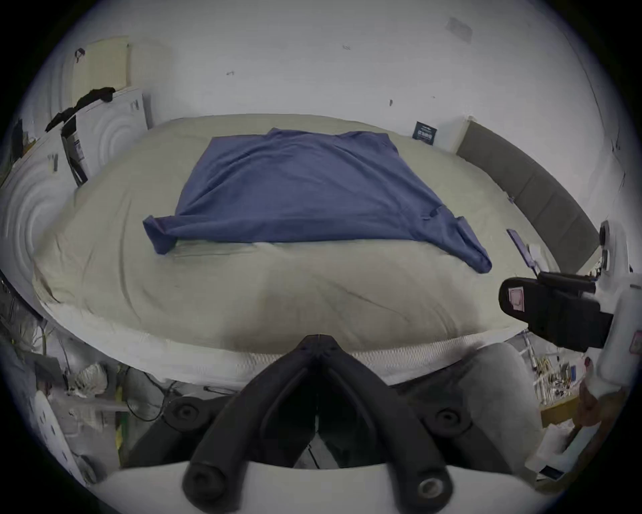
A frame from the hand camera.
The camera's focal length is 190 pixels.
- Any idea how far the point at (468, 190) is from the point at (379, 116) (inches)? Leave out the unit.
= 30.1
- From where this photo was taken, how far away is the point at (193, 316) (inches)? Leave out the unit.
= 6.8
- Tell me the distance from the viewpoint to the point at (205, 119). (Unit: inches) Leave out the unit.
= 27.0
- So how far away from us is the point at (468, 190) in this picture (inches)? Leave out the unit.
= 21.3
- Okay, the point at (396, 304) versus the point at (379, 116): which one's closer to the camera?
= point at (396, 304)
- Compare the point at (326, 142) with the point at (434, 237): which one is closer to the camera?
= point at (434, 237)
